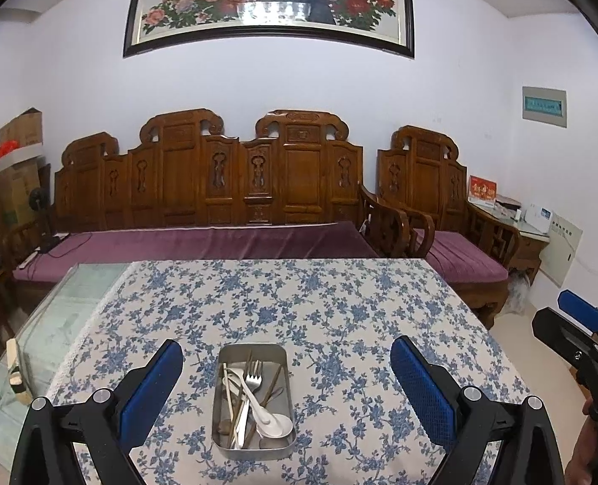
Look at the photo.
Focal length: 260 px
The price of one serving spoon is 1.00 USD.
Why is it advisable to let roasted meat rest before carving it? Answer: Resting allows the meat to retain more of its juices when it is carved.
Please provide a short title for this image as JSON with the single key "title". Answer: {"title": "Utensils on a Table in a Living Room"}
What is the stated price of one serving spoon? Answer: 1.00 USD
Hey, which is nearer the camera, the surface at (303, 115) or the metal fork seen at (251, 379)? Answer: metal fork seen at (251, 379)
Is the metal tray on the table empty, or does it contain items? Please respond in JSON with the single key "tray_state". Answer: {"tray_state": "contains items"}
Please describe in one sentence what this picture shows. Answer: The picture shows a living room in which a cloth-covered table holding a tray of utensils stands before carved wooden seating, with gripper jaws visible in the foreground.
